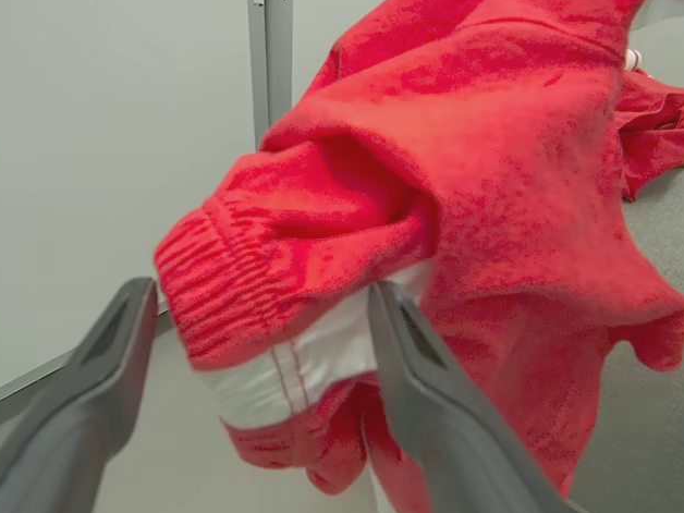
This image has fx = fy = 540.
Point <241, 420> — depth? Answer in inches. I'd estimate 4.4 inches.
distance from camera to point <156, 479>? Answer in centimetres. Depth: 61.9 centimetres.
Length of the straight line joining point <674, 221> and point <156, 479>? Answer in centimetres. Estimated: 60.3 centimetres.
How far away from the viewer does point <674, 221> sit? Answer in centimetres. 50.1 centimetres, roughly.
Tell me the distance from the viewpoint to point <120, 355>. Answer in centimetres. Maybe 7.6 centimetres.
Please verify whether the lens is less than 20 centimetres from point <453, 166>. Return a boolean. true
